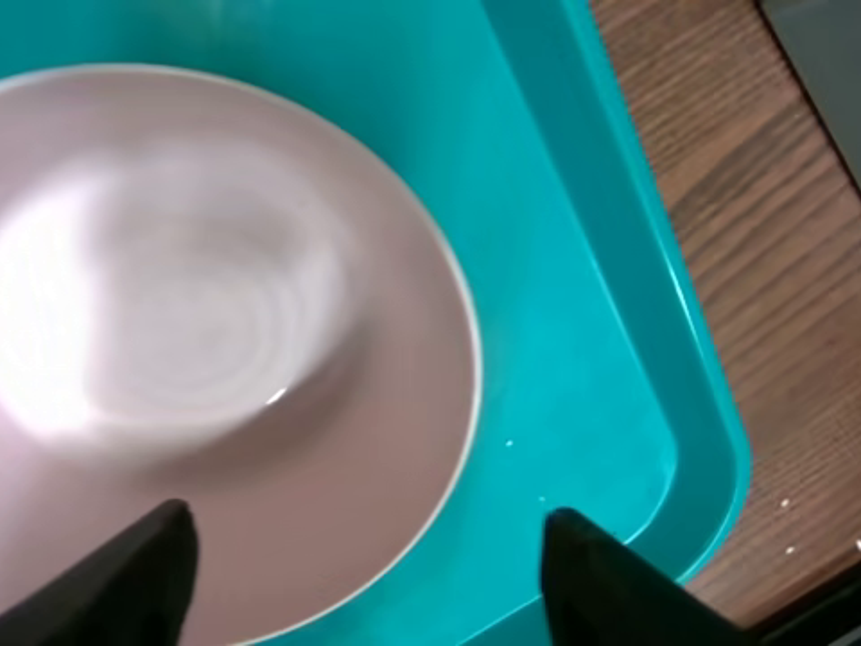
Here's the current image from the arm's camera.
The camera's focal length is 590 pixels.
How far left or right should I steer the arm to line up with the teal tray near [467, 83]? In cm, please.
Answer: 2.4 centimetres right, roughly.
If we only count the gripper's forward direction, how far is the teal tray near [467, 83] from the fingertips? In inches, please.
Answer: Still 3.1 inches.
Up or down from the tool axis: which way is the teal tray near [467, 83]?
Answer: It's up.
